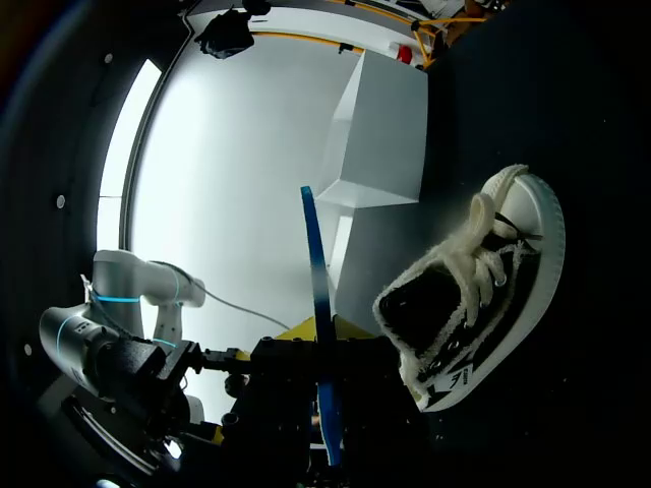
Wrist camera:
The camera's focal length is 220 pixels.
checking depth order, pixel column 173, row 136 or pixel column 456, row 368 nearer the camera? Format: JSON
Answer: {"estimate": "pixel column 456, row 368"}
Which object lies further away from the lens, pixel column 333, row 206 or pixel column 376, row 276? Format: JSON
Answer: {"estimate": "pixel column 333, row 206"}
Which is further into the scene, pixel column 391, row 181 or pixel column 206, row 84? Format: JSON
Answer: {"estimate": "pixel column 206, row 84"}
